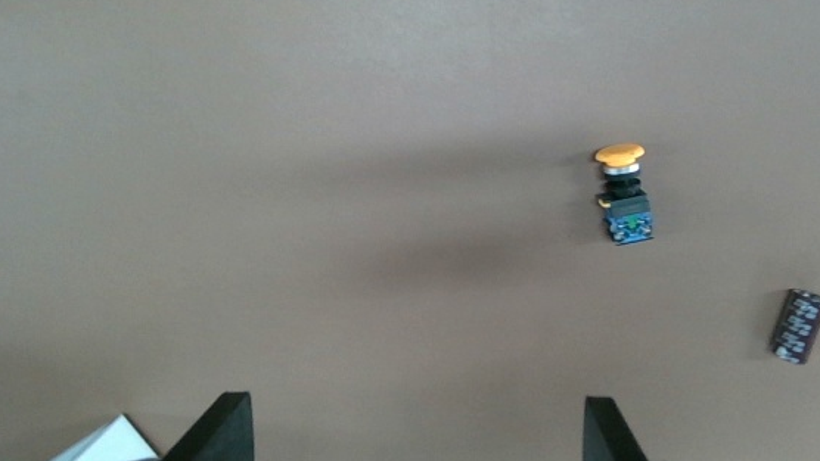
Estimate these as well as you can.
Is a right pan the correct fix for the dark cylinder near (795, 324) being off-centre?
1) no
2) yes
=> 2
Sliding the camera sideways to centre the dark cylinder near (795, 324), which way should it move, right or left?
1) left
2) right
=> 2
